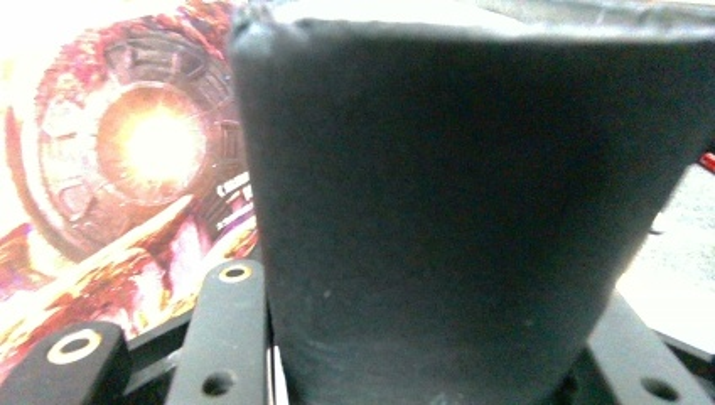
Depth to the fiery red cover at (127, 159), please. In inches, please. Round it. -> about 6in
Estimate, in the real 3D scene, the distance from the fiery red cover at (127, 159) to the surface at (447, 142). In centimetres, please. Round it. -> about 15cm
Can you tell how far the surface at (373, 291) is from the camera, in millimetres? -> about 50mm
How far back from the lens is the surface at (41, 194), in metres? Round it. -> about 0.13m
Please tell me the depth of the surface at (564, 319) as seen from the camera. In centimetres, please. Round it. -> about 5cm
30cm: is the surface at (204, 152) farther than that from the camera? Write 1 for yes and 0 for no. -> 0
